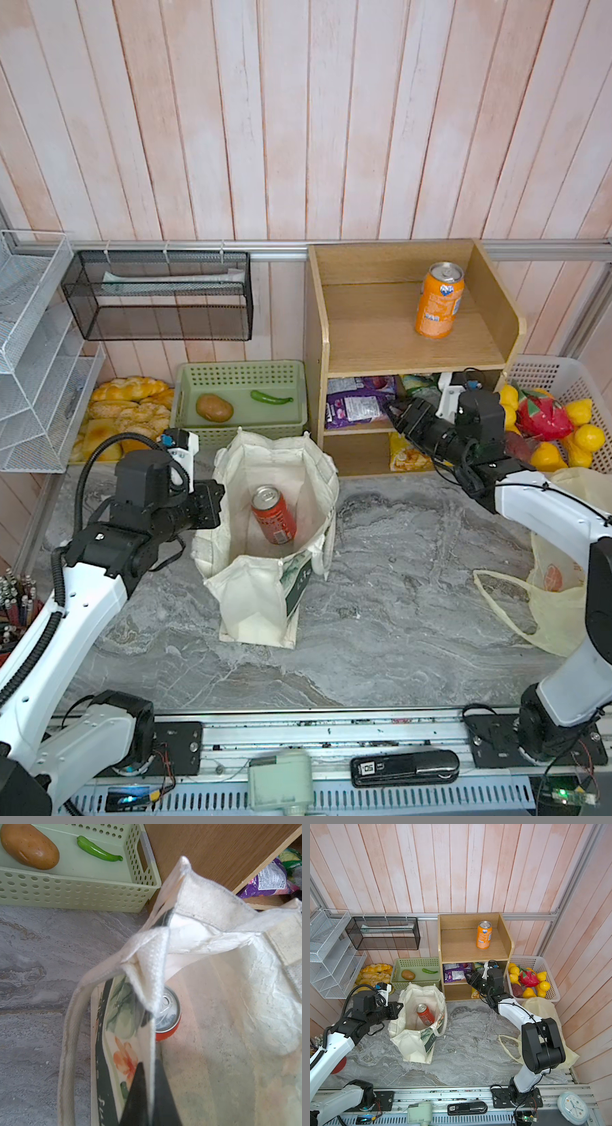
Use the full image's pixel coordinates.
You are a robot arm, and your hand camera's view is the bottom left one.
What's the minimum gripper opening that fits around the potato located at column 28, row 844 in cm? Digits only.
6.1
What depth would a depth sensor at the camera report for the green pepper located at column 99, row 851 in cm? Digits only.
40.3
Estimate the distance that separates the potato located at column 28, row 844 and the green basket located at column 60, row 882. (in cm) Digits only.
10.0
